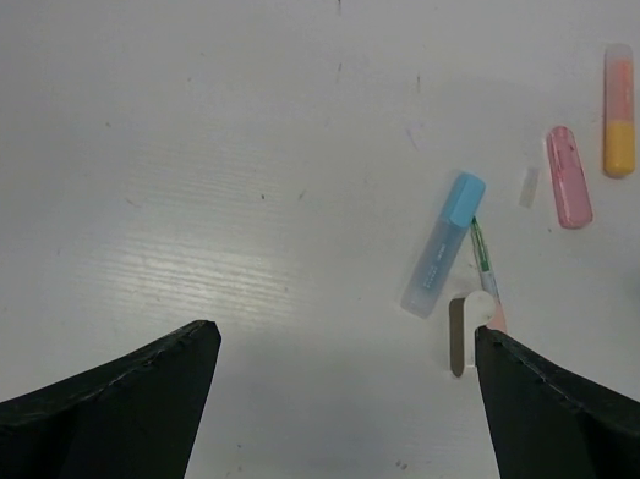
### From the tips of the fingers, how far forward along the approach axis is the pink highlighter seen at (572,194)?
around 222 mm

### From the tips of the fingers, how far forward along the approach axis is the blue-capped marker seen at (449,234)?
around 176 mm

### How far does the blue-capped marker seen at (449,234) sit to either side of the jaws?
right by 69 mm

### How big is the sideways gap from the hand to the pink highlighter seen at (572,194), and which way?
right by 174 mm

